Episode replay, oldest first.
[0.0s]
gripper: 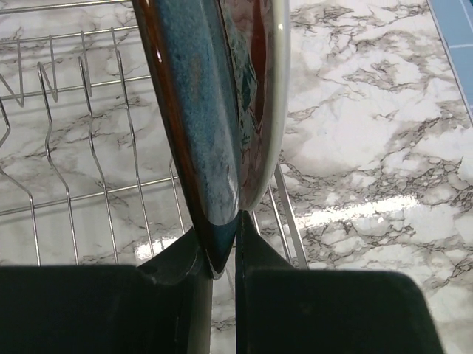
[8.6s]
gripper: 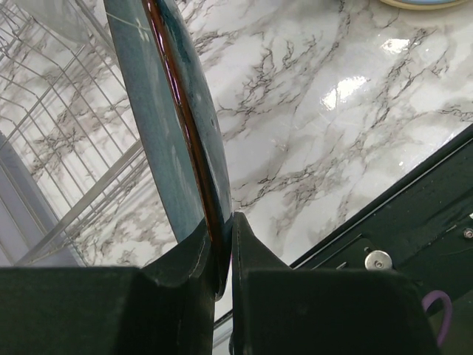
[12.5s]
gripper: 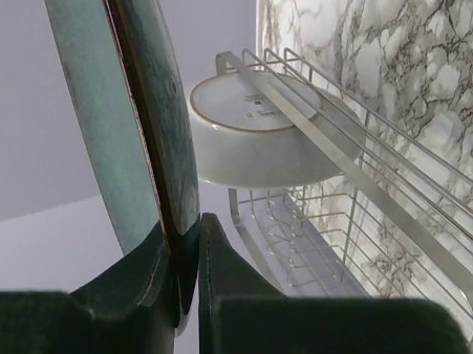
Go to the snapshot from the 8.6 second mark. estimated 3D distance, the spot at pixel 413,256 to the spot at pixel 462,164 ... 0.116 m
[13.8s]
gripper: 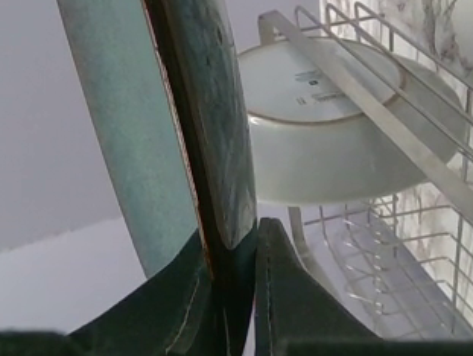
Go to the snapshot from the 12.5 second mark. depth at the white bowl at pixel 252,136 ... 0.355 m
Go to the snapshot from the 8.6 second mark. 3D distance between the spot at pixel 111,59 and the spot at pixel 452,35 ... 0.444 m
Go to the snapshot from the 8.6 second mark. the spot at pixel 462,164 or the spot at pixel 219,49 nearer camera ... the spot at pixel 462,164
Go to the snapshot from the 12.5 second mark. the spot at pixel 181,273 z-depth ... 0.091 m
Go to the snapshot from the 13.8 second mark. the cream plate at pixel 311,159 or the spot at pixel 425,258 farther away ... the spot at pixel 425,258
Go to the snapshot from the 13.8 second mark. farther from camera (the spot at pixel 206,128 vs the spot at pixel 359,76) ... the spot at pixel 359,76
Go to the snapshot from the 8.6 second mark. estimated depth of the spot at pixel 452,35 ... 0.324 m
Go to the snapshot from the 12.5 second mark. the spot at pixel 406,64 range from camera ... 0.379 m
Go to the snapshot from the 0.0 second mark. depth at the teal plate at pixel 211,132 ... 0.091 m
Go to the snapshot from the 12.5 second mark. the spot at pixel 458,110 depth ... 0.340 m
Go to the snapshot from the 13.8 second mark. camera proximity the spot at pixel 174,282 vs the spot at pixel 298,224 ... the spot at pixel 174,282
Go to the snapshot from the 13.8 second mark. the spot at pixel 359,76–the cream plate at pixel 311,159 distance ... 0.085 m
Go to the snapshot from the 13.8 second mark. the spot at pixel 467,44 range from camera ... 0.427 m
